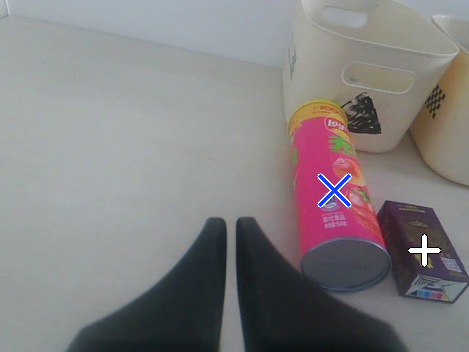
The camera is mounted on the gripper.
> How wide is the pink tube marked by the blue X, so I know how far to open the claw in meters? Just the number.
0.063
